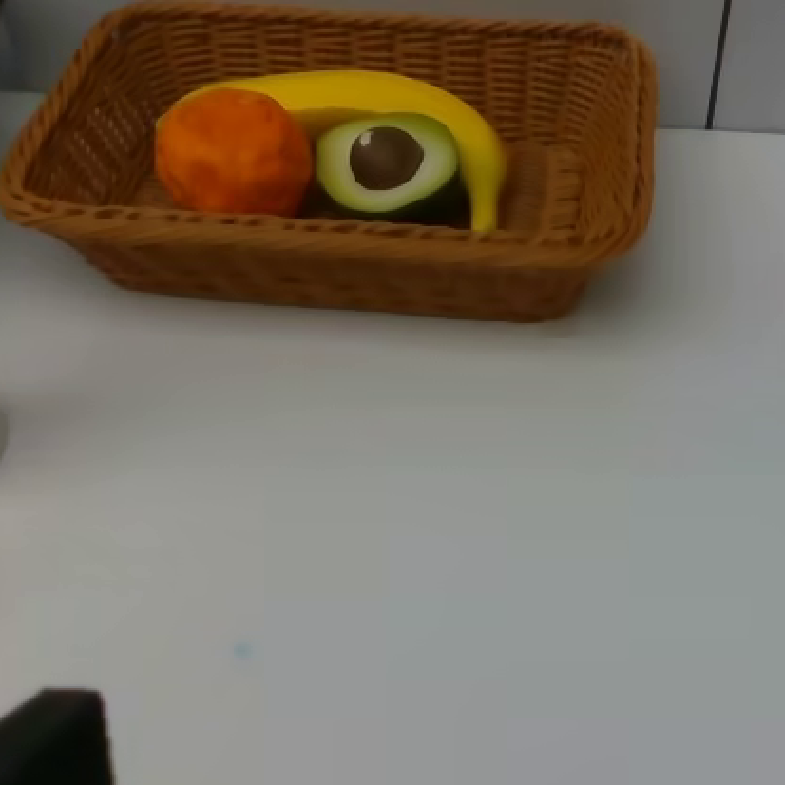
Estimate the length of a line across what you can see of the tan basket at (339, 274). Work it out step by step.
Physical size: about 30.0 cm
Edges: (16, 142), (652, 178)
Size in pixels = sqrt((652 - 16)^2 + (178 - 142)^2) = 637 px
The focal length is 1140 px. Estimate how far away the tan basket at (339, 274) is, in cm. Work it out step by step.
Distance from the camera = focal length * physical size / size in pixels = 1140 * 30.0 / 637 = 53.7 cm
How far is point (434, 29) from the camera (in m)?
0.62
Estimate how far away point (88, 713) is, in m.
0.11
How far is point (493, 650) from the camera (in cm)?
43.5
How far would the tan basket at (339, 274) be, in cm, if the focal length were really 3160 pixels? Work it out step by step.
Distance from the camera = focal length * physical size / size in pixels = 3160 * 30.0 / 637 = 148.8 cm
